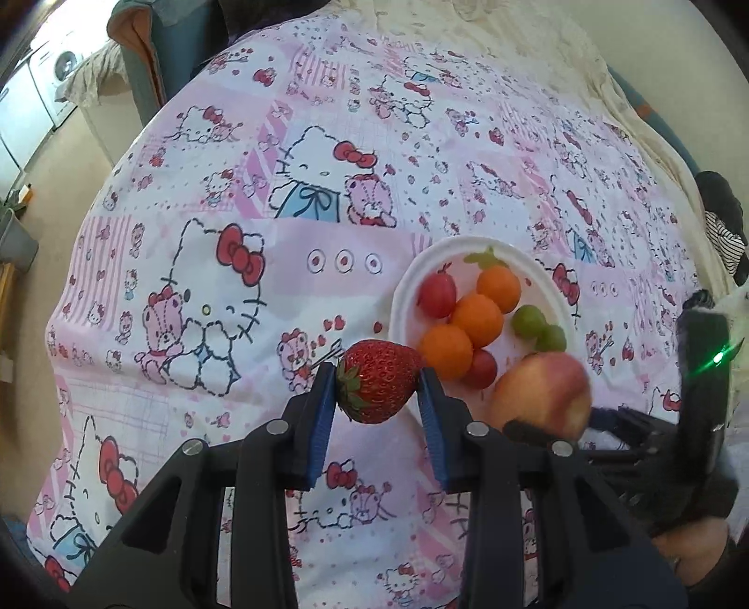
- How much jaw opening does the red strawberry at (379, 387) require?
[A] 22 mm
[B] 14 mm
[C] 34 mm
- C
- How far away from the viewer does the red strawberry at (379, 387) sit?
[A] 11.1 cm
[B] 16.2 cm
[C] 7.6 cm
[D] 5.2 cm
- A
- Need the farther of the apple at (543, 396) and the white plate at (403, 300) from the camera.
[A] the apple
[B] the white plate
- B
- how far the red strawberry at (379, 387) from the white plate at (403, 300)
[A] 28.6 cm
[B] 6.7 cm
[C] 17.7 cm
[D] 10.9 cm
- D
